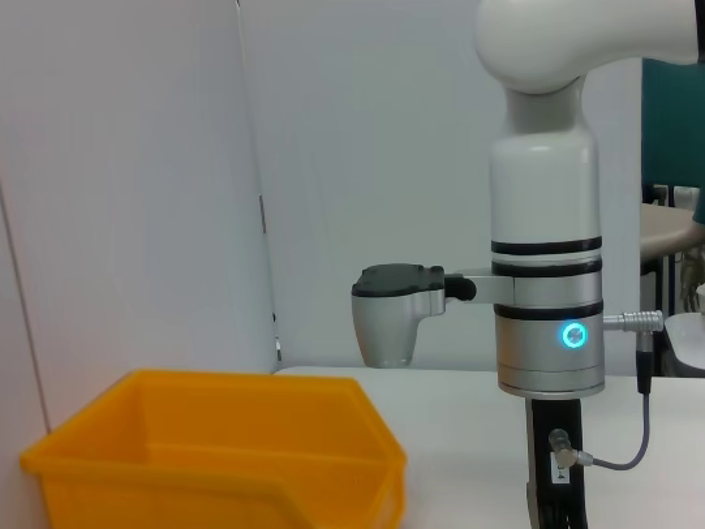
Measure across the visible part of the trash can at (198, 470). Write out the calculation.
True size ~ 25.3 cm
Endpoints: (22, 470), (404, 470)
Size in pixels = 404 - 22 = 382 px
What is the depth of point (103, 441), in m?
0.569
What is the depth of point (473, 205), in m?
0.830
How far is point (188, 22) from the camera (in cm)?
71.5
